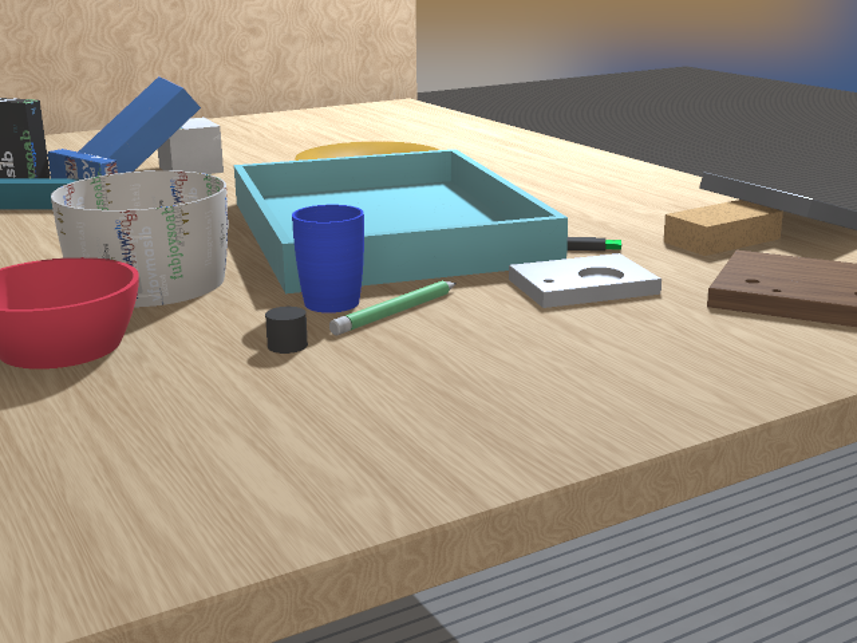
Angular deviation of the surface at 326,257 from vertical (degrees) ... 3
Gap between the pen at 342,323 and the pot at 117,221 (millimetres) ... 118
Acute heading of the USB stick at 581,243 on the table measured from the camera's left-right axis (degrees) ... 7
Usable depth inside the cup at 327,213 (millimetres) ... 54
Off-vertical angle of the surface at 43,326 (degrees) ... 15
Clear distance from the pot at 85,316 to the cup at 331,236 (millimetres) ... 102
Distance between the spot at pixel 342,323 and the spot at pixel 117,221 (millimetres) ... 164
